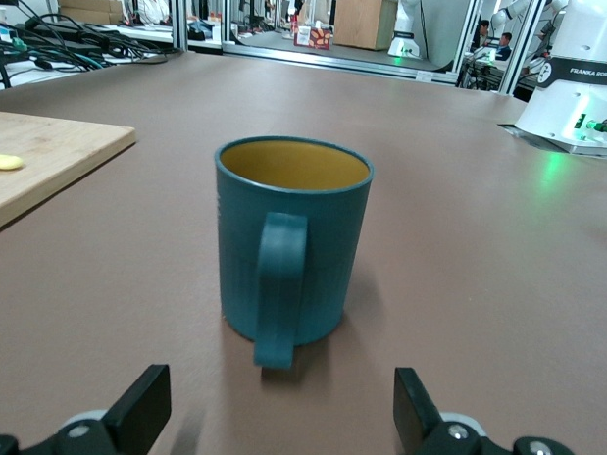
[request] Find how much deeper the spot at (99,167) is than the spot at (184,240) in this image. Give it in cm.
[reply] ~10.7 cm
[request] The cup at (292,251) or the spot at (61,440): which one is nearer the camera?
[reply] the spot at (61,440)
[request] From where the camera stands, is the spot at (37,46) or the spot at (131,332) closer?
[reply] the spot at (131,332)
